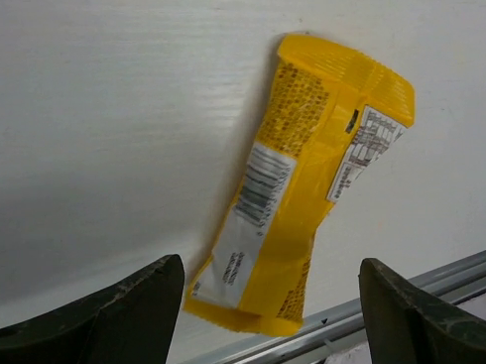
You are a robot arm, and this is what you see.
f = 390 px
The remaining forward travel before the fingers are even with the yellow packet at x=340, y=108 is 4.9 cm.
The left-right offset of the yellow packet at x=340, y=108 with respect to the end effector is 2.7 cm right.
